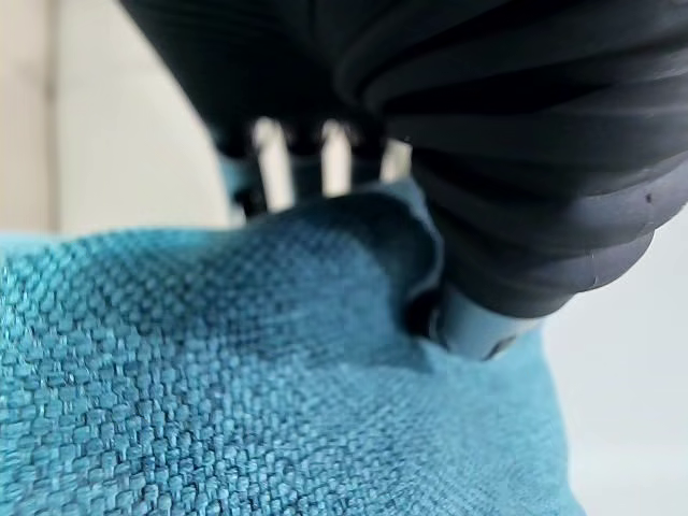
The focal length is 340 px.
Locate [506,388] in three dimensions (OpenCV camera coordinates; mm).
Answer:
(55, 39, 119)

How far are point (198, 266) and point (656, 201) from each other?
95 millimetres

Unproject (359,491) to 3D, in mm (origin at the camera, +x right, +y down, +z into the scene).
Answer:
(2, 48, 76)

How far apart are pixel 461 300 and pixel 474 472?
0.180 feet

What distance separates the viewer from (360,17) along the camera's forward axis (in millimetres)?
57

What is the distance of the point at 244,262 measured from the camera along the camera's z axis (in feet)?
0.27

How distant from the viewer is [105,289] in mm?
72

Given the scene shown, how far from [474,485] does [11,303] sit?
0.12 metres

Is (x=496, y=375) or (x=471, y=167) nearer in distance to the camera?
(x=471, y=167)

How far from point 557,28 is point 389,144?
0.11 m

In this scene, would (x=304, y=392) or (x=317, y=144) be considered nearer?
(x=304, y=392)

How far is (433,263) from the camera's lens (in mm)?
109

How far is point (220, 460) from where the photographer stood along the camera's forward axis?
2.60 inches

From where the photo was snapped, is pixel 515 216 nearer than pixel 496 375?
Yes

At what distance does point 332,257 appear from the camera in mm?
91

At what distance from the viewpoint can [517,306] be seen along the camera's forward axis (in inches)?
3.31

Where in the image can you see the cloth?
[269, 355]

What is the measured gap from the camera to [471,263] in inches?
3.27
